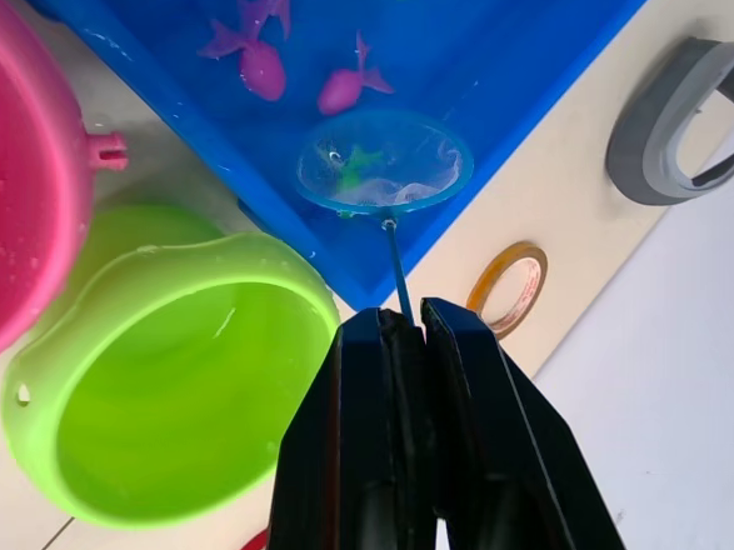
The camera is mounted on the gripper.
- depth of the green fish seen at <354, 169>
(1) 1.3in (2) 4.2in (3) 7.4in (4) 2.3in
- 3
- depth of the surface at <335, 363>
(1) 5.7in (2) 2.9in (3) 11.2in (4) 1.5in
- 2
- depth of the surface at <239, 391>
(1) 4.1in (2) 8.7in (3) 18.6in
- 2
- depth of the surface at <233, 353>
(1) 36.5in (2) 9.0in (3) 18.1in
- 2
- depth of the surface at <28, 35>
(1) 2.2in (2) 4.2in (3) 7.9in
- 2
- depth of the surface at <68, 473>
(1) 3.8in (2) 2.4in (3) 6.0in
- 3
